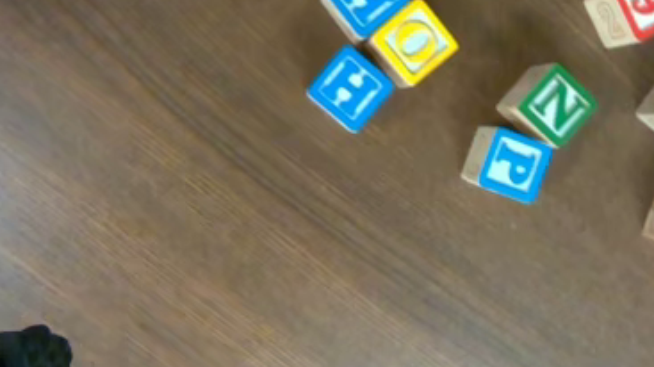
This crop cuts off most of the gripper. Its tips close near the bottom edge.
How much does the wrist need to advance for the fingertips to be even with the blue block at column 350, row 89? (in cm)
18.6 cm.

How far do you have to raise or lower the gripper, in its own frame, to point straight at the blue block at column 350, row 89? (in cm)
Down 2.1 cm.

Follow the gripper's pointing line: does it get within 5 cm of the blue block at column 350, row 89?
Yes.

